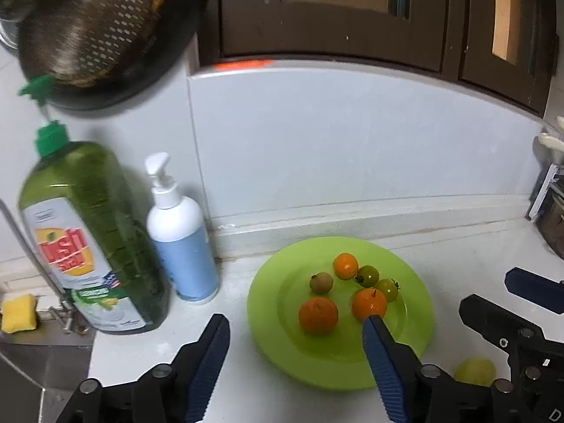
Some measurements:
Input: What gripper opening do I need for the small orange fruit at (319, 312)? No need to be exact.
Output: around 4 centimetres
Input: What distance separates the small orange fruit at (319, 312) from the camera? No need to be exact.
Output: around 27 centimetres
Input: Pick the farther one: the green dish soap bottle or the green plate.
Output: the green plate
